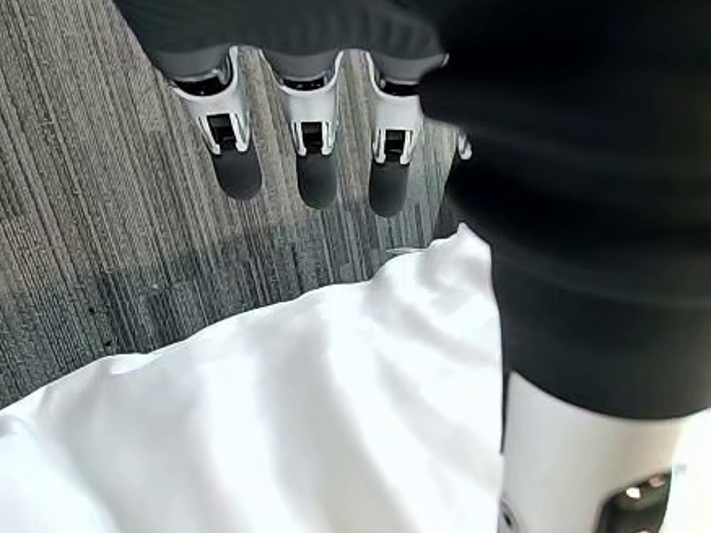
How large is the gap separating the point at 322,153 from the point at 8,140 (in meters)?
0.516

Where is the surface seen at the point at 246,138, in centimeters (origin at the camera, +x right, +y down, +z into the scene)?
(-3.6, -4.3, 17.6)

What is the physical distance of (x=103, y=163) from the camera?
61.0 cm

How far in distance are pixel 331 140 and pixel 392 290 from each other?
0.208 meters

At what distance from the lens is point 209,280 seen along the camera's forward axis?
0.720 metres

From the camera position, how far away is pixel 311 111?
0.158m

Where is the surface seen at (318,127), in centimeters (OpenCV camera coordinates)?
(-1.2, -4.4, 16.6)

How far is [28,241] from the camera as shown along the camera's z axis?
574mm

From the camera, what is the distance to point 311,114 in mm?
160

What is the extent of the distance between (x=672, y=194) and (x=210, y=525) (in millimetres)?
181

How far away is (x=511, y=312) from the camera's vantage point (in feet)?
0.205

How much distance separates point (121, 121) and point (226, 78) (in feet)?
1.760

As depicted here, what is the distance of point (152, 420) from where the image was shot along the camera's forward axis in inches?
9.02

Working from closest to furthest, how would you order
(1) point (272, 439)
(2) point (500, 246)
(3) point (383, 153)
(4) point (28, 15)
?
(2) point (500, 246) → (3) point (383, 153) → (1) point (272, 439) → (4) point (28, 15)

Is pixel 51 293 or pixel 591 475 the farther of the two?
pixel 51 293

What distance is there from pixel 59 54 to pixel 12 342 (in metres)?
0.313

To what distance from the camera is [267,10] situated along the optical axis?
7.4 cm

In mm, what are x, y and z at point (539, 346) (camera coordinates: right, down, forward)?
(22, 10, 60)

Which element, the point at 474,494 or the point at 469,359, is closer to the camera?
the point at 474,494

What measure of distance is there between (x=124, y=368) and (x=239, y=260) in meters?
0.480

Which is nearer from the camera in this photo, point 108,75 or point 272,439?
point 272,439

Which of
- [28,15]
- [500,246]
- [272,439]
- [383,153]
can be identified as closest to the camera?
[500,246]

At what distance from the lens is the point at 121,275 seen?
642 mm
